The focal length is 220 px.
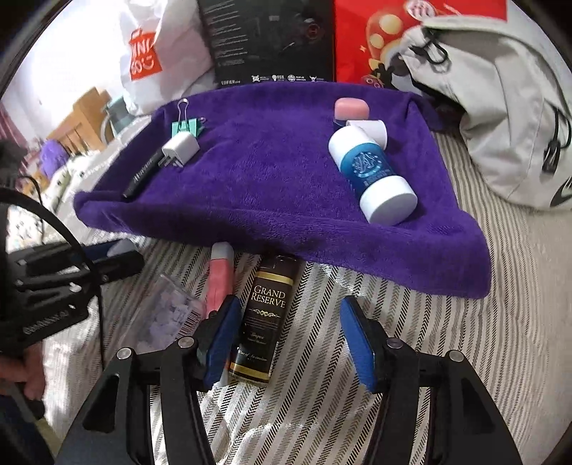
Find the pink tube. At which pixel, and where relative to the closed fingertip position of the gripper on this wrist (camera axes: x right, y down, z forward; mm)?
(220,282), offset (-42, -14, -6)

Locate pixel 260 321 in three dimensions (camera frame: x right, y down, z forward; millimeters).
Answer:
(-17, 42, 114)

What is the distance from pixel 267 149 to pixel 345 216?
0.105 m

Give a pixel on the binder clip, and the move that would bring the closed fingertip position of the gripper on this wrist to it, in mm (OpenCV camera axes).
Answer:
(183, 123), offset (-133, -184, 89)

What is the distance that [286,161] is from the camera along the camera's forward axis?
18.3 centimetres

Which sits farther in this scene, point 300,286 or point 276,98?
point 276,98

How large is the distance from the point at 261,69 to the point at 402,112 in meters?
0.233

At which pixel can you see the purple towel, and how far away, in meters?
[279, 186], 0.168 meters

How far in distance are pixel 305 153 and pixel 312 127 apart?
0.152 feet

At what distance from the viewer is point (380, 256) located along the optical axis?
0.357 feet

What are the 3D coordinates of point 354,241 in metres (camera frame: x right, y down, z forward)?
(0.032, -0.001, 0.106)

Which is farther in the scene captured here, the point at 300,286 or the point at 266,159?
the point at 266,159

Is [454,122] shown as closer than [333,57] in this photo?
Yes

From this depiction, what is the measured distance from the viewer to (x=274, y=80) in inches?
11.09

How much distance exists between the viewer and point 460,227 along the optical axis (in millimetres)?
95

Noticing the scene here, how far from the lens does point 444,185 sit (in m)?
0.117

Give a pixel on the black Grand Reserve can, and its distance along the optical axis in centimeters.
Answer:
[266, 315], 11.5 centimeters

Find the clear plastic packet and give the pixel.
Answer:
(164, 315)

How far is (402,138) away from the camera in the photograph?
0.608 ft

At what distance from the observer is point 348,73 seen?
22.5 cm

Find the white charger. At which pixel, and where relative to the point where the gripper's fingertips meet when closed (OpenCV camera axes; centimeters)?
(180, 148), offset (-11.1, -13.1, 5.6)

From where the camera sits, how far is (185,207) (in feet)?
0.412

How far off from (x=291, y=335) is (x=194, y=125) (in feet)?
0.807
